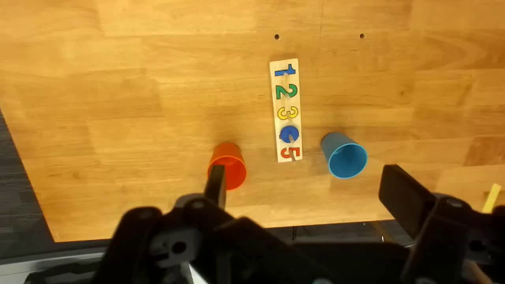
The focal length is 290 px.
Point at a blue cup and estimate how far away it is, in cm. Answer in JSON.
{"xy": [347, 159], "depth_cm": 60.9}
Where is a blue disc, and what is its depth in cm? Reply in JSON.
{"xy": [289, 134], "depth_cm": 60.4}
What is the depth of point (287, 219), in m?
0.710
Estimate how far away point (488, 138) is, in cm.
65.2
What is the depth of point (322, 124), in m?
0.609
